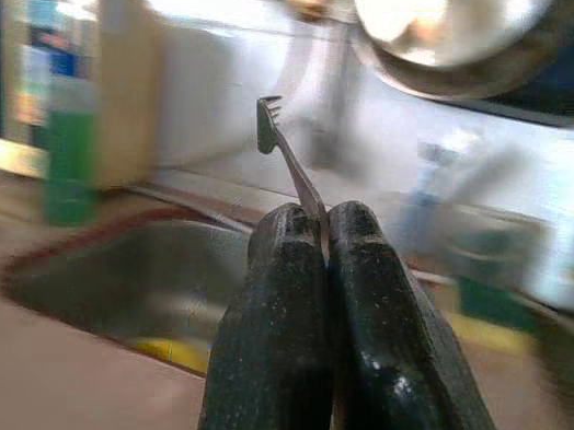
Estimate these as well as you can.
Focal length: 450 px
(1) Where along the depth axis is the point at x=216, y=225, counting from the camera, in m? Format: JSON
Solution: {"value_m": 0.634}
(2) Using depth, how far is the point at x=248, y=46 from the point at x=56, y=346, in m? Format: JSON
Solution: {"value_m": 0.494}
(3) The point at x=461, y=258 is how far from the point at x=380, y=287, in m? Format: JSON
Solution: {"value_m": 0.471}
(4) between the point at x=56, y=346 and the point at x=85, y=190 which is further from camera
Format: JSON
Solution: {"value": "point at x=85, y=190"}
